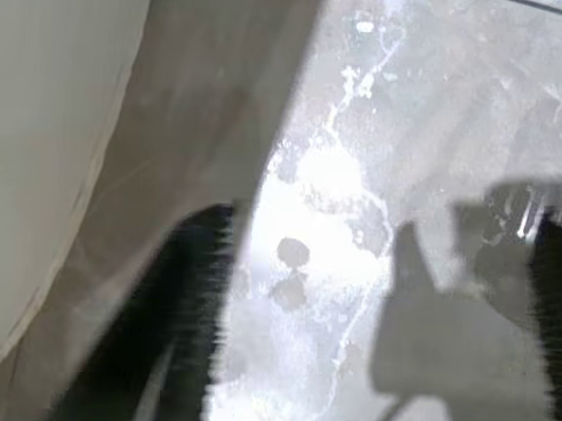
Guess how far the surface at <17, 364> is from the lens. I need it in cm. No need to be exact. It's roughly 41 centimetres from the lens.
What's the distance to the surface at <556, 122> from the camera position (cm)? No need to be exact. Approximately 36 centimetres.
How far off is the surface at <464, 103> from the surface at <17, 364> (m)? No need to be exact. I'd say 0.28 metres.
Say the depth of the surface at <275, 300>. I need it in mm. That's 384 millimetres.
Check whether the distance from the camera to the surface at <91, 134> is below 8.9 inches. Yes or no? no
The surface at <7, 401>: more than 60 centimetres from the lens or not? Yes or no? no
